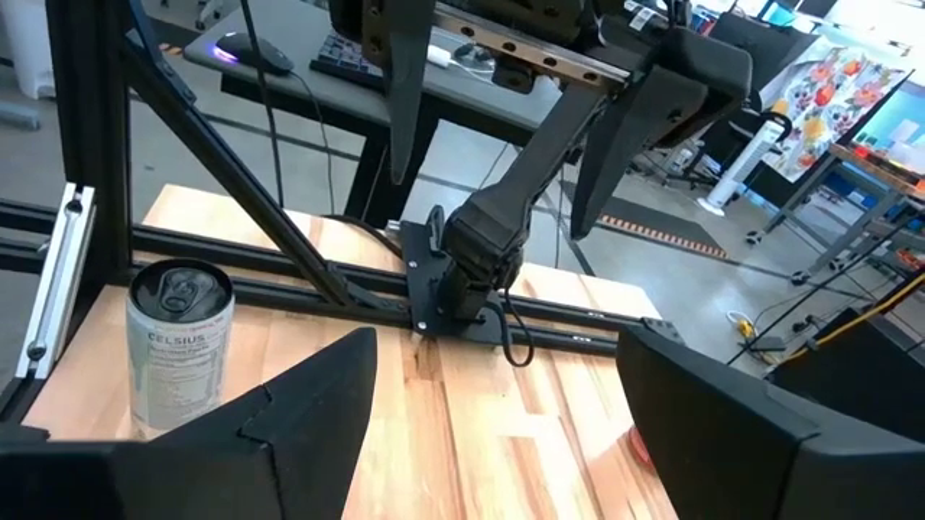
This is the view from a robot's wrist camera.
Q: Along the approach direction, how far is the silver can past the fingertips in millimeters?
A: roughly 139 millimeters
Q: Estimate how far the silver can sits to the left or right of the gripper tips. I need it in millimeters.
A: left 172 millimeters
